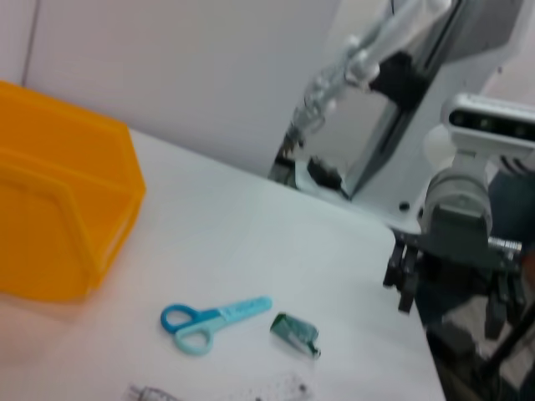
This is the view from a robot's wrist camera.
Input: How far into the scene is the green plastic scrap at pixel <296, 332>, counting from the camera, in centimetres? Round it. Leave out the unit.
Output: 46
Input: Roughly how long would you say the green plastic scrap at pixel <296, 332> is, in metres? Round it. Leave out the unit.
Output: 0.04
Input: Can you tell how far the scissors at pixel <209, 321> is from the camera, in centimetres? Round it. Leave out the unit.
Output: 44
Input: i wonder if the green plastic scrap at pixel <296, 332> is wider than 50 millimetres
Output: No
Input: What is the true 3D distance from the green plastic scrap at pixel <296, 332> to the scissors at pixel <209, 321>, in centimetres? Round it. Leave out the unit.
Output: 8
